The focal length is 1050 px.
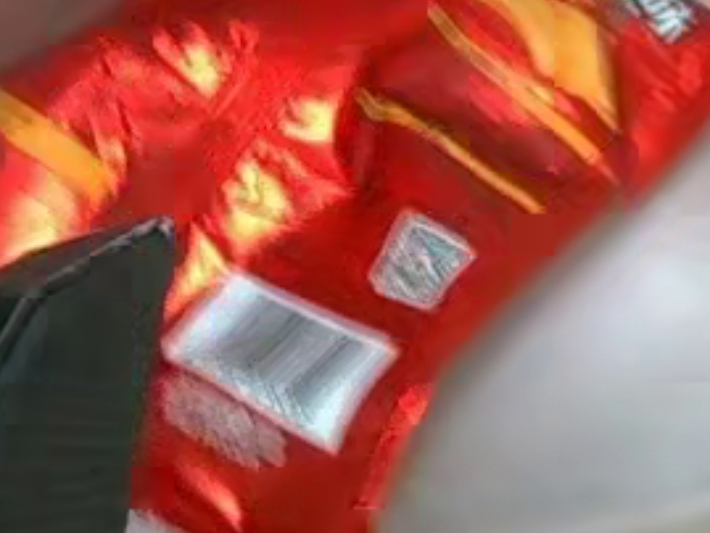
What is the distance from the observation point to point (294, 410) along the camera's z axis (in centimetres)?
14.3

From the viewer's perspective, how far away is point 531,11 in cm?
17.8

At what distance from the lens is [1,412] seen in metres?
0.070

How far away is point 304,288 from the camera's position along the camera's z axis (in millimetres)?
153

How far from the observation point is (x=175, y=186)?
6.44 inches

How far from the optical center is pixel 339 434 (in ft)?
0.461

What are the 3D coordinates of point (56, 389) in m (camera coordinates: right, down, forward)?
(-0.021, 0.008, 0.077)

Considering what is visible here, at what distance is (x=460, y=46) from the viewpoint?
172mm

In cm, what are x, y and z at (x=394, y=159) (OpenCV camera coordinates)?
(0.6, -1.7, 16.0)

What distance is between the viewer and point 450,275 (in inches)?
6.02

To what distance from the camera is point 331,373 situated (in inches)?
5.73

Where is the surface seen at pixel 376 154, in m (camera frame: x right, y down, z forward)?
(0.003, -0.017, 0.160)
